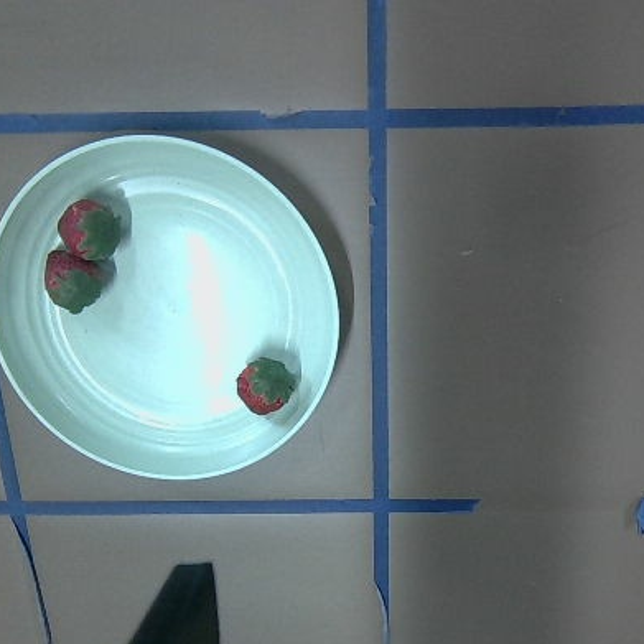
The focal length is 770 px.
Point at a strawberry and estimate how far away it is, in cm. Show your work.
Pixel: (266, 382)
Opposite edges: (245, 405), (283, 366)
Size in the image = √((283 - 245)² + (405 - 366)²) = 54 px
Real size ≈ 3.1 cm
Depth = focal length · real size / size in the image = 770 · 3.1 / 54 = 44.2 cm
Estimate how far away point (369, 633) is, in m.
0.54
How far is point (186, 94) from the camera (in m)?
0.42
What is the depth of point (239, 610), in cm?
53.0
